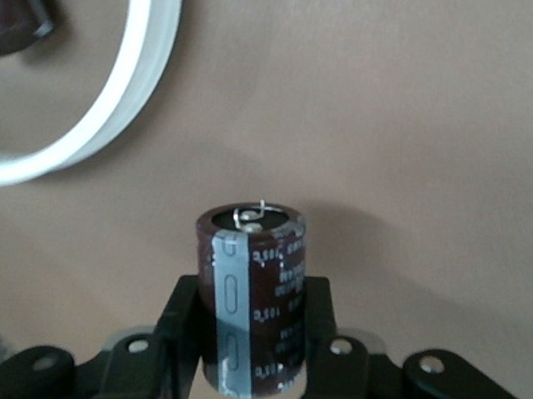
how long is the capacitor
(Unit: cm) 5.3 cm.
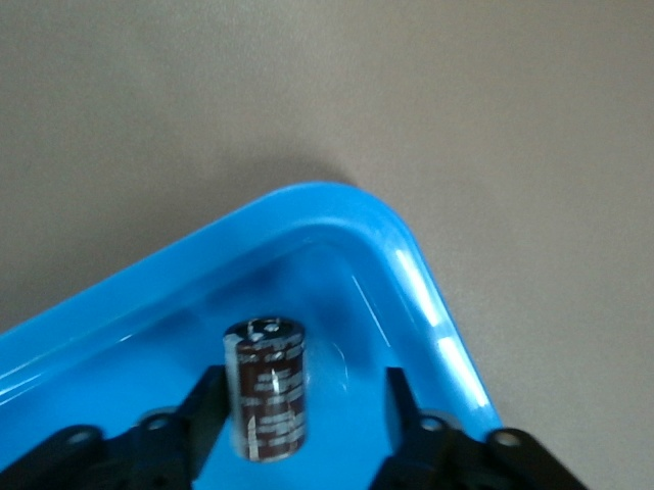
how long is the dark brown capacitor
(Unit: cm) 5.2 cm.
